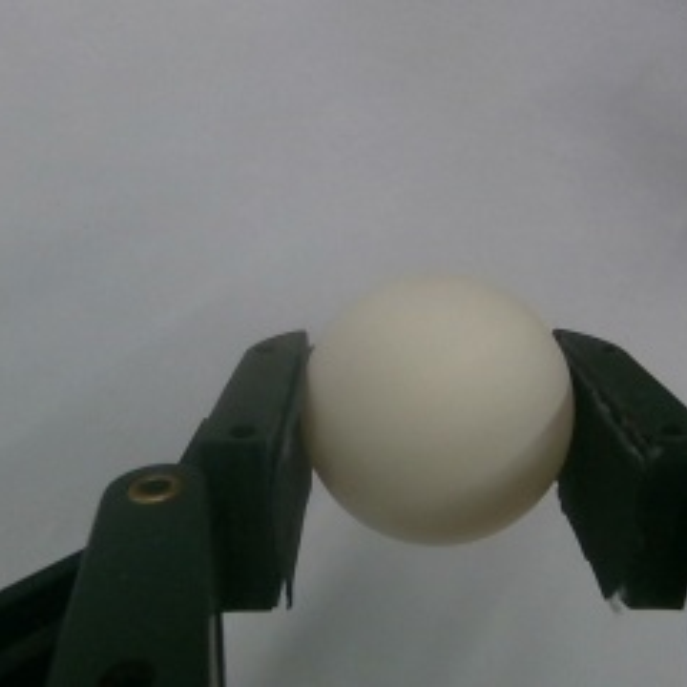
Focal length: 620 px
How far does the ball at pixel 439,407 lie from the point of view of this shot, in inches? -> I'd say 3 in.
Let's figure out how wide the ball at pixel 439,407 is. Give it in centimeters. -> Looks like 3 cm.
